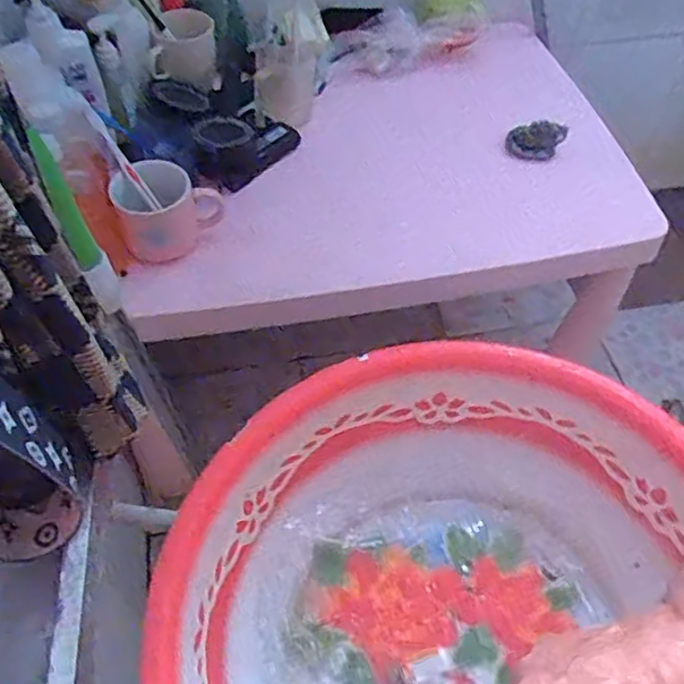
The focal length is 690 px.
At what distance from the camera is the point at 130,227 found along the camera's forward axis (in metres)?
0.775

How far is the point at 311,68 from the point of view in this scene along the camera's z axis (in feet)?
3.192

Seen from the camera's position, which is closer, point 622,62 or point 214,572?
point 214,572

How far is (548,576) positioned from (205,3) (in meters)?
0.943

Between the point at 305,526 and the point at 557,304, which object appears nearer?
the point at 305,526

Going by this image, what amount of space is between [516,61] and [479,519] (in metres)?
0.841

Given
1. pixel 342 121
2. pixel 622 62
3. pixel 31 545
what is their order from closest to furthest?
pixel 31 545 → pixel 342 121 → pixel 622 62

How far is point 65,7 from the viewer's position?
2.658 feet

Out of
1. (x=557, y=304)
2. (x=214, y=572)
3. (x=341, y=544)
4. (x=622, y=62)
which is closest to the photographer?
(x=214, y=572)

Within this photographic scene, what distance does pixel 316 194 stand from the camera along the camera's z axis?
1.035m

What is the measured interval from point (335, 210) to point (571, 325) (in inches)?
15.98

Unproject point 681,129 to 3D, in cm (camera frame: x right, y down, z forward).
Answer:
(71.4, -44.7, 144.7)

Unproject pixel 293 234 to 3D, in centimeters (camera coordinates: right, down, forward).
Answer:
(-7.2, -16.1, 103.3)

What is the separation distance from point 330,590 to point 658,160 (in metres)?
1.307

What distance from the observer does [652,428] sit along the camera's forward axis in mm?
480

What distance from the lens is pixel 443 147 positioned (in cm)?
116.7

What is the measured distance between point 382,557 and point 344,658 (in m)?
0.081

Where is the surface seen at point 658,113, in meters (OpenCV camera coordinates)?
(0.640, -0.462, 1.391)

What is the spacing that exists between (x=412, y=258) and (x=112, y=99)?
1.821ft

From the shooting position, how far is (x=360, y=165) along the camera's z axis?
42.52 inches

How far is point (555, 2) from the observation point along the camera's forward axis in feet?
3.587

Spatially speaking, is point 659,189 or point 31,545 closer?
point 31,545

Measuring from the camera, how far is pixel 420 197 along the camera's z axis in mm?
1188
